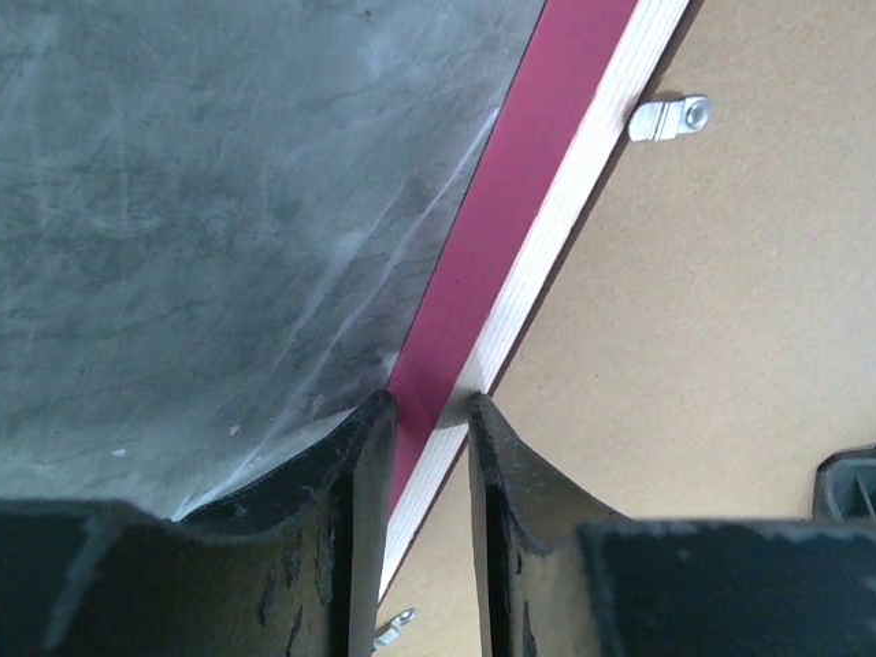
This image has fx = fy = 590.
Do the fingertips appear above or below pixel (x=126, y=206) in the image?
Below
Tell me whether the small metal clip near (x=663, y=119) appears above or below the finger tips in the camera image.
Above
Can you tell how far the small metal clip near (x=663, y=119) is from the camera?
5.1 inches
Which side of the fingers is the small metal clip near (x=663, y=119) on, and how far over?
Right by 2.1 inches
